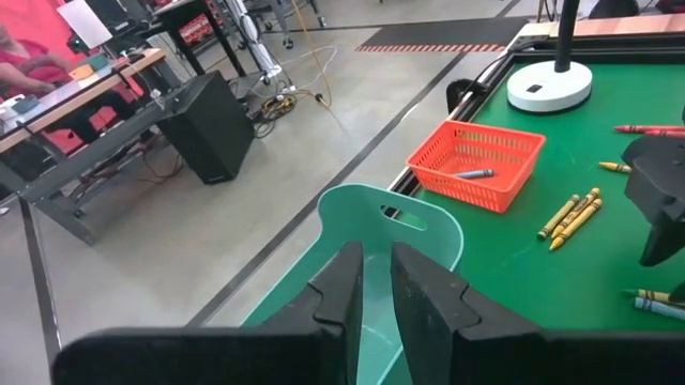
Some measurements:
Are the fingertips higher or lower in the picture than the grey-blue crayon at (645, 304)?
higher
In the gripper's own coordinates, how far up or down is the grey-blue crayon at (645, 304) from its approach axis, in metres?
0.148 metres down
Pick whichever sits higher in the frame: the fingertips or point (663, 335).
the fingertips
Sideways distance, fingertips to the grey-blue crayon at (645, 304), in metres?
0.268 metres right
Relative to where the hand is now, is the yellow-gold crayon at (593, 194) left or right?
right
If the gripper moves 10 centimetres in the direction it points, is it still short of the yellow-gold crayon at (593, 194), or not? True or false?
true
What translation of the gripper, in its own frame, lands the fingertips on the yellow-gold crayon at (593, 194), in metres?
0.290 metres right / 0.085 metres down / 0.297 metres forward
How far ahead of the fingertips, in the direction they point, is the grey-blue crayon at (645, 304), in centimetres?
16.9 centimetres
